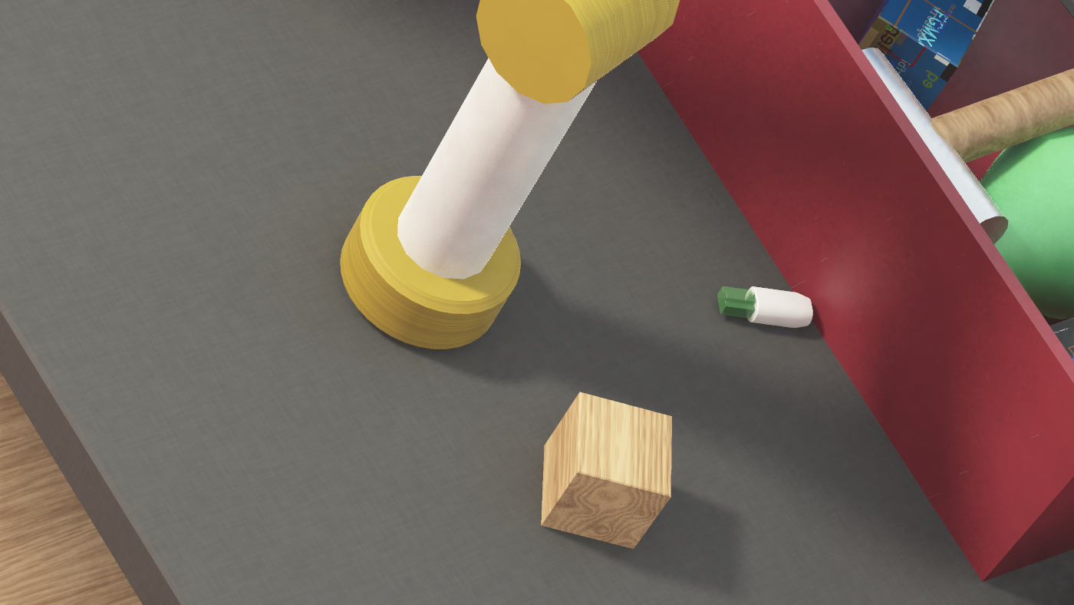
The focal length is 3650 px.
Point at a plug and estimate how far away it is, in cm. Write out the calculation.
Pixel: (766, 306)
Edges: (718, 299), (812, 312)
Size in the image = sqrt((812 - 718)^2 + (312 - 299)^2) = 95 px
Real size ≈ 4.6 cm
Distance = focal length * real size / size in the image = 3650 * 4.6 / 95 = 176.7 cm
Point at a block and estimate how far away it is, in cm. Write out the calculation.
Pixel: (607, 471)
Edges: (590, 538), (624, 404)
Size in the image = sqrt((624 - 590)^2 + (538 - 404)^2) = 138 px
Real size ≈ 6.0 cm
Distance = focal length * real size / size in the image = 3650 * 6.0 / 138 = 158.7 cm
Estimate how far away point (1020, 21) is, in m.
1.881
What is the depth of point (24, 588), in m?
2.422
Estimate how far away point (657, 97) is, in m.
1.755
